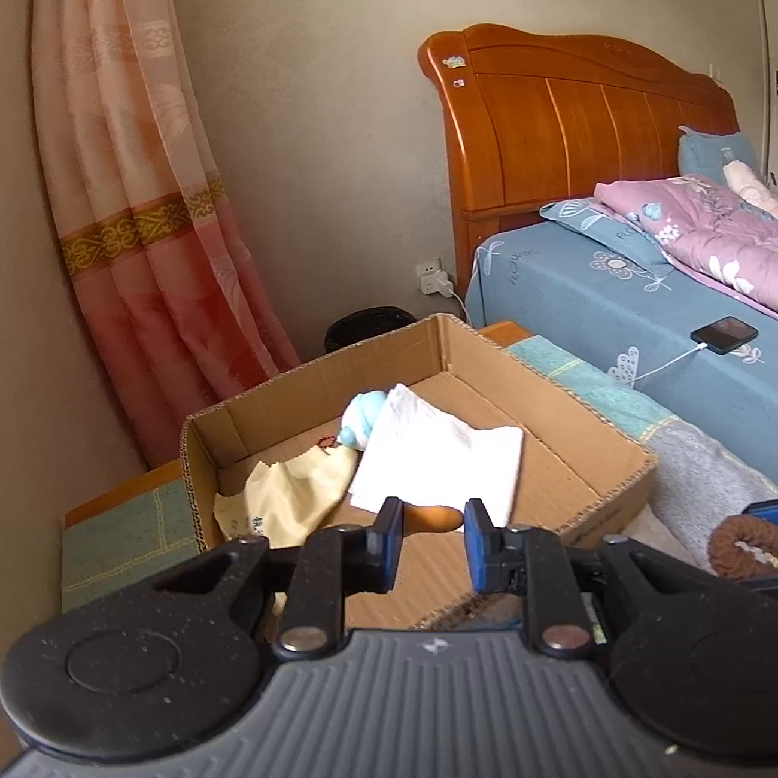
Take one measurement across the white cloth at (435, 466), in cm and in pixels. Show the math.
Real size ≈ 10.8 cm
Edge pixels: (368, 441), (513, 495)
Size in pixels = sqrt((513 - 368)^2 + (495 - 441)^2) = 155 px
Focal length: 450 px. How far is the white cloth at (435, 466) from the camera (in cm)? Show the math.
Depth = focal length * real size / size in pixels = 450 * 10.8 / 155 = 31.4 cm
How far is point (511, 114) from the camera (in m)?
1.028
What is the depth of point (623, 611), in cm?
6.9
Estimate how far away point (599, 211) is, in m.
1.037
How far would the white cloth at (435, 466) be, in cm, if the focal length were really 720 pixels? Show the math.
Depth = focal length * real size / size in pixels = 720 * 10.8 / 155 = 50.2 cm
